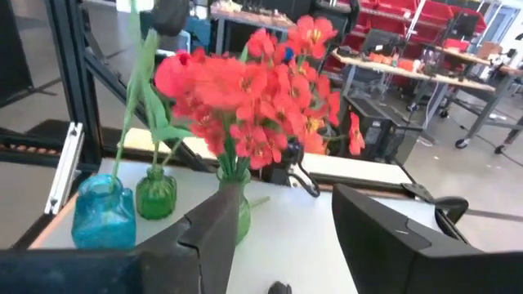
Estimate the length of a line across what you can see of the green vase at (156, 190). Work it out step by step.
Physical size ~ 8.7 cm
Edges: (156, 167), (156, 219)
Apparent size = 219 - 167 = 52 px
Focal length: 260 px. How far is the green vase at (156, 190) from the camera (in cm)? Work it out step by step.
Depth = focal length * physical size / apparent size = 260 * 8.7 / 52 = 43.5 cm
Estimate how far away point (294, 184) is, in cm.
56.1
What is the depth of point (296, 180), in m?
0.562
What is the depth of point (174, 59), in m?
0.224
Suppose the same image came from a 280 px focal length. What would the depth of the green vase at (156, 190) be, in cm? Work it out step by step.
Depth = focal length * physical size / apparent size = 280 * 8.7 / 52 = 46.8 cm
